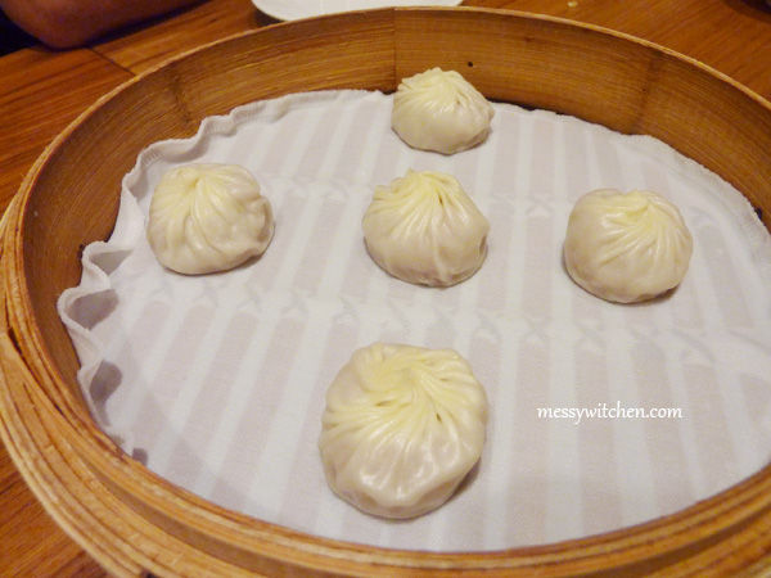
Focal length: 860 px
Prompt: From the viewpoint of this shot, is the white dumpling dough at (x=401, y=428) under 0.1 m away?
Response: no

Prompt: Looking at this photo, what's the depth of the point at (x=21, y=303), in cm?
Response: 22.4 cm

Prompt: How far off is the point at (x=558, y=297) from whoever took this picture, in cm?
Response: 27.2 cm

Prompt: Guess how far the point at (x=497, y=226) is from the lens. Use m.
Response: 0.293 m

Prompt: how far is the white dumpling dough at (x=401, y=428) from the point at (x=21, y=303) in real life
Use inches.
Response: 4.1 in

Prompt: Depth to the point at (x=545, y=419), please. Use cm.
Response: 24.1 cm

